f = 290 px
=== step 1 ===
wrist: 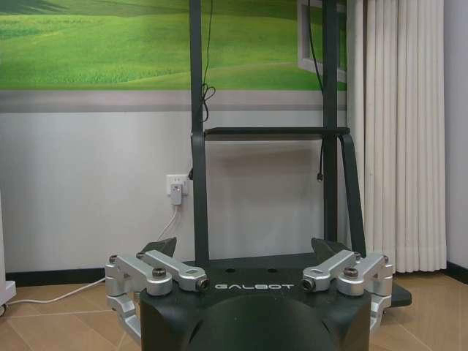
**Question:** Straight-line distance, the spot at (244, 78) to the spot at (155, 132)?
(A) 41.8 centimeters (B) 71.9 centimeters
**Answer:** (A) 41.8 centimeters

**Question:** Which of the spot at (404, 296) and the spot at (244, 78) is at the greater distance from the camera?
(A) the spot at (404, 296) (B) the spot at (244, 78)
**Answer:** (B) the spot at (244, 78)

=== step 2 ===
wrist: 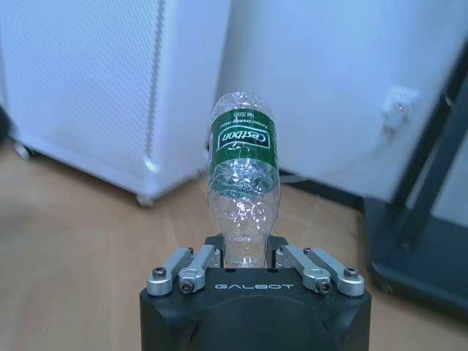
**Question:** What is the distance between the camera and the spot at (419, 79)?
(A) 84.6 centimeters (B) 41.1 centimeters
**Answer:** (A) 84.6 centimeters

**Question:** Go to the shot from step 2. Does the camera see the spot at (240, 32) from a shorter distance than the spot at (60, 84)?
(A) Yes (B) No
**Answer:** (B) No

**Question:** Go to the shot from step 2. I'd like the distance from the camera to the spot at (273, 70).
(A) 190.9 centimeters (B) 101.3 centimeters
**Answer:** (B) 101.3 centimeters

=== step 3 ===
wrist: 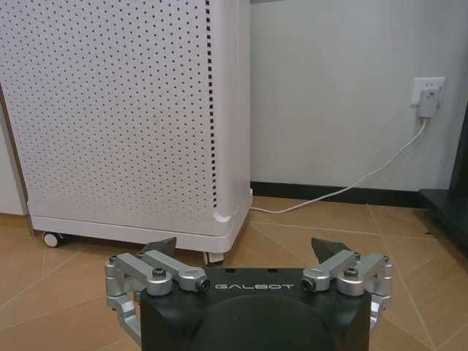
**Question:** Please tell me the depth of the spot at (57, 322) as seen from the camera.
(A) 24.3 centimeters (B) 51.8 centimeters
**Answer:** (B) 51.8 centimeters

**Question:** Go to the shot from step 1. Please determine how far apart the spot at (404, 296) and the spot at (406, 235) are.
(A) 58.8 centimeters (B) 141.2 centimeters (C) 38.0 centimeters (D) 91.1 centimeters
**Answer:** (C) 38.0 centimeters

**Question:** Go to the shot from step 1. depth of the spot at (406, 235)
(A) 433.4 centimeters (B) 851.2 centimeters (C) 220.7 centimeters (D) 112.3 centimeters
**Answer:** (D) 112.3 centimeters

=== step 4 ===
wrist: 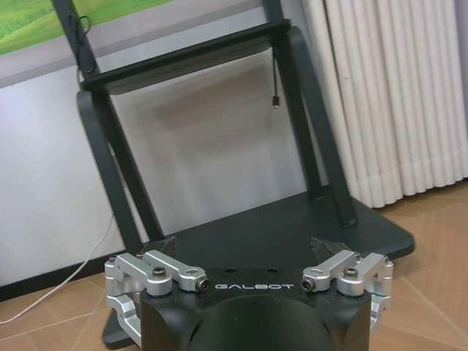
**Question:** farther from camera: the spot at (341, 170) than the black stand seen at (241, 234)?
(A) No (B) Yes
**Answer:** (A) No

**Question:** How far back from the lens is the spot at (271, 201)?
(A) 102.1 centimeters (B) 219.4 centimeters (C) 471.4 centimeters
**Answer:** (A) 102.1 centimeters

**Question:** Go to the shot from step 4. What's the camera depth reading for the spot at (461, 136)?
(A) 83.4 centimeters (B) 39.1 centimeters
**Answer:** (A) 83.4 centimeters

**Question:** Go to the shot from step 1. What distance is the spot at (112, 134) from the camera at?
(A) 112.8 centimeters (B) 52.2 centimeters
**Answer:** (A) 112.8 centimeters

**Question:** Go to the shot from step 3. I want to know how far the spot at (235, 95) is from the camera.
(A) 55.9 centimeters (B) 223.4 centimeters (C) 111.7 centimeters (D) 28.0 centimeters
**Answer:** (A) 55.9 centimeters

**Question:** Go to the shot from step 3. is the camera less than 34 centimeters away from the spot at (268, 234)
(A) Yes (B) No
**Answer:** (B) No

